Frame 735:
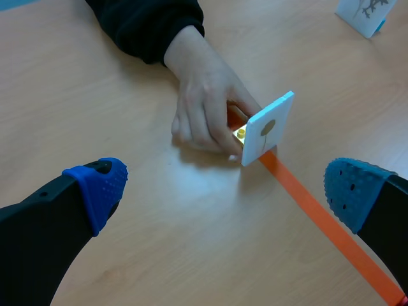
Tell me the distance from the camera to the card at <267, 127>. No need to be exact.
260 mm.
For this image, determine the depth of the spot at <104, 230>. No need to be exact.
258 mm.
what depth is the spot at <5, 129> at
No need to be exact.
316 mm.
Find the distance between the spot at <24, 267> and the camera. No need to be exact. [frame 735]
64 mm.
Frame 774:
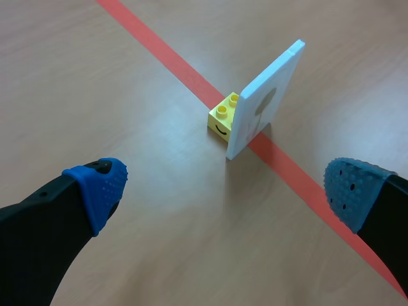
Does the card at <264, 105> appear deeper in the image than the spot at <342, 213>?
Yes.
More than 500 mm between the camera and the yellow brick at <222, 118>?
No.
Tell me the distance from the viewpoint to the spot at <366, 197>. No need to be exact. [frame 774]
87 mm.
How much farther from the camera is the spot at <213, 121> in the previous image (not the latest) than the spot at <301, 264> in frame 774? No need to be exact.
94 mm.
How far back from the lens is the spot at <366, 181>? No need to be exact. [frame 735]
86 mm.
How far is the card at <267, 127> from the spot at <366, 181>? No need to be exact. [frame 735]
179 mm.
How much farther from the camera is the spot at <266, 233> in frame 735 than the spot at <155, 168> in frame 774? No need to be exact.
57 mm.
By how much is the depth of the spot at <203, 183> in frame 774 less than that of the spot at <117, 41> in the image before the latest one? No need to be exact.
144 mm.
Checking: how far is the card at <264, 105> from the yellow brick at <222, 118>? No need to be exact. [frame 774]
38 mm.
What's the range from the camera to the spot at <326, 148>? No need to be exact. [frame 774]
217 mm.
